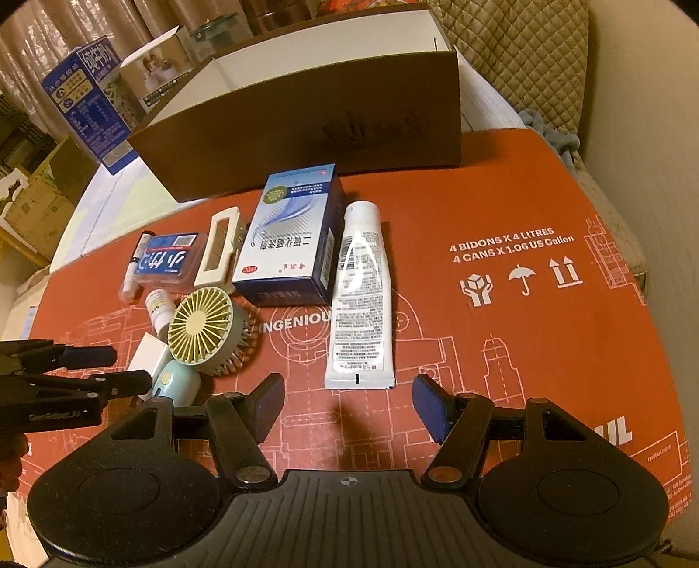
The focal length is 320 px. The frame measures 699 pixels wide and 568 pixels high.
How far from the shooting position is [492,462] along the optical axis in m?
0.147

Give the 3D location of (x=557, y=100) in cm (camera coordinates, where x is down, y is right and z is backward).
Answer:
(-49.6, 51.0, -56.4)

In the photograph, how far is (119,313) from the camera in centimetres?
30.6

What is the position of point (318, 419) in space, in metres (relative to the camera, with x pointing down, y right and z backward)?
(0.076, -0.020, -0.203)

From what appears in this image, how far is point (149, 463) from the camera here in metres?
0.053

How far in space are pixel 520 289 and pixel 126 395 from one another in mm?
288

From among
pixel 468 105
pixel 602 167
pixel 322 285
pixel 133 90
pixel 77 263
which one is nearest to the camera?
pixel 322 285

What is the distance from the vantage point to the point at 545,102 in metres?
0.577

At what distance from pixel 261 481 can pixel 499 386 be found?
0.171 m

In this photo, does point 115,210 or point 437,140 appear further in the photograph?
point 115,210

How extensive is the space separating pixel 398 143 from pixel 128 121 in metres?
0.550

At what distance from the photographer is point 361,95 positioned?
226 mm

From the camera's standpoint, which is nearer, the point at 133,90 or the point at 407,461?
the point at 407,461

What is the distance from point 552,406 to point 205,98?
53.3 cm

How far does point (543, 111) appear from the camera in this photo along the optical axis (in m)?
0.598

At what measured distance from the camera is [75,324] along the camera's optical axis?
1.063ft

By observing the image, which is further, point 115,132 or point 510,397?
point 115,132

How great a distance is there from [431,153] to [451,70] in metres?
0.088

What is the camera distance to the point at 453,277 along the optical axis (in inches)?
9.03

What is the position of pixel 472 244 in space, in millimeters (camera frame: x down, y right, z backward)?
(-45, 95, -239)

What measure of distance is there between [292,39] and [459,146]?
0.320 metres

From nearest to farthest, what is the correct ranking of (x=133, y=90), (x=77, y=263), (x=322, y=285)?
(x=322, y=285)
(x=77, y=263)
(x=133, y=90)

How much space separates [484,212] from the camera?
250mm
